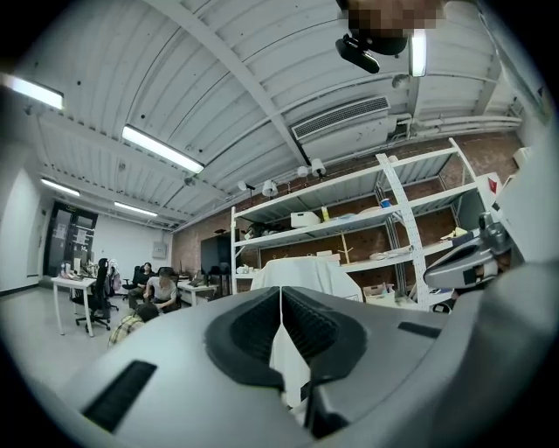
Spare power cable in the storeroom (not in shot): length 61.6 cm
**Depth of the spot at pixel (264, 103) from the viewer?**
1.10 m

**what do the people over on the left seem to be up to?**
sitting around near desks

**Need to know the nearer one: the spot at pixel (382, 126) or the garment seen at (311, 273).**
The garment seen at (311, 273)

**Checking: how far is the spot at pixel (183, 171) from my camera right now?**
2.07 m

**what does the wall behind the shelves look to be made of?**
brick

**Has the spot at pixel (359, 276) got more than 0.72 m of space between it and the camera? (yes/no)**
Yes

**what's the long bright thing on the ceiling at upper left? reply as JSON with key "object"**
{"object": "fluorescent light"}

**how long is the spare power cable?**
61.6 cm

